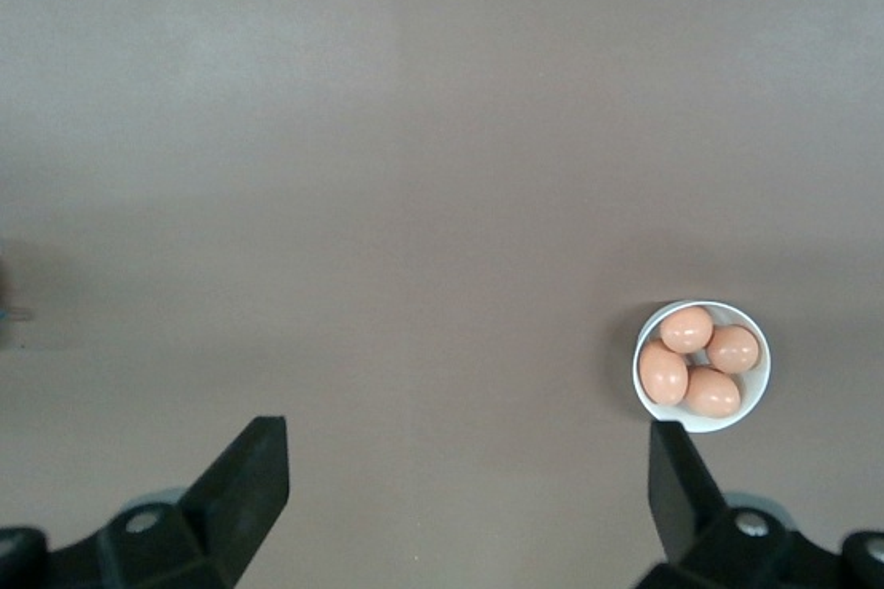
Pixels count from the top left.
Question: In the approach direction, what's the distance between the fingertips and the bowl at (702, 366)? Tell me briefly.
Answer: 37.1 centimetres along the approach axis.

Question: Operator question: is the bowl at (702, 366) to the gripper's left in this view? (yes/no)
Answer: No

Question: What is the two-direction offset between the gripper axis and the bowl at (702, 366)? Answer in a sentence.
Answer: It's 18.2 centimetres right and 12.5 centimetres down in the gripper's frame.

